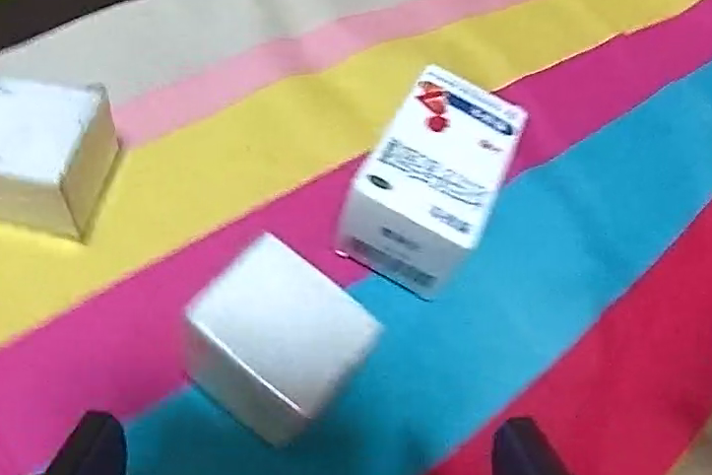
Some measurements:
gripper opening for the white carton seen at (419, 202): 4.0 cm
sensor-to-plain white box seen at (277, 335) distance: 14.6 cm
